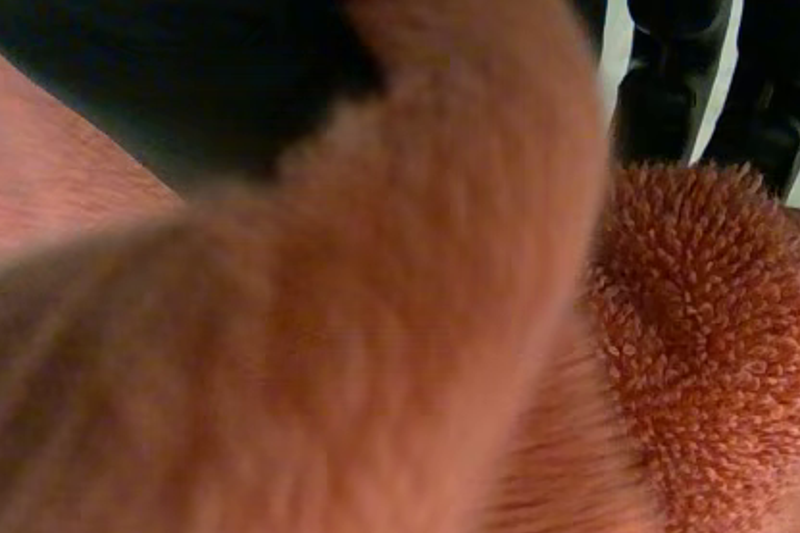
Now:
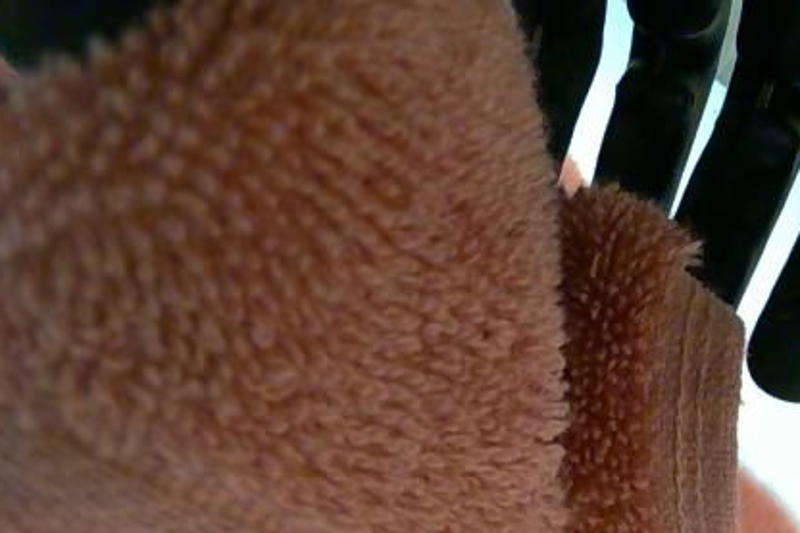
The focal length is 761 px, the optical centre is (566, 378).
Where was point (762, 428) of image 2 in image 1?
out of view
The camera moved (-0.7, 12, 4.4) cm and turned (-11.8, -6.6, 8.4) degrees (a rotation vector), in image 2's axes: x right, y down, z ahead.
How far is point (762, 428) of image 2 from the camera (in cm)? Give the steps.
Match in image 1: out of view, so can't triangulate
Depth ≈ 30.9 cm
